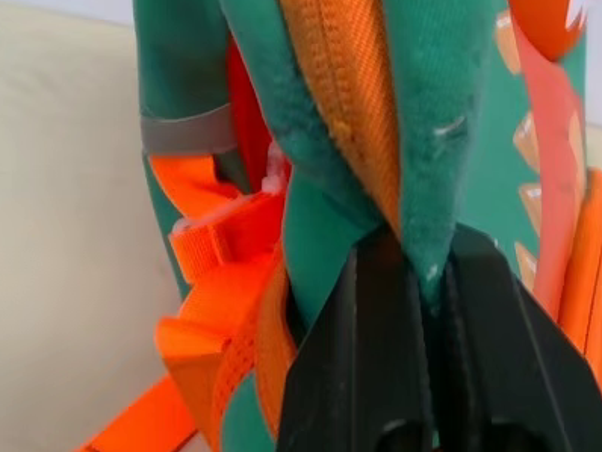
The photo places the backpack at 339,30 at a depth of 7.3 centimetres.
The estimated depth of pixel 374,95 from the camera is 7.2 centimetres.
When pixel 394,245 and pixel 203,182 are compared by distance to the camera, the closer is pixel 394,245.
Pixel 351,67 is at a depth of 7.3 centimetres.
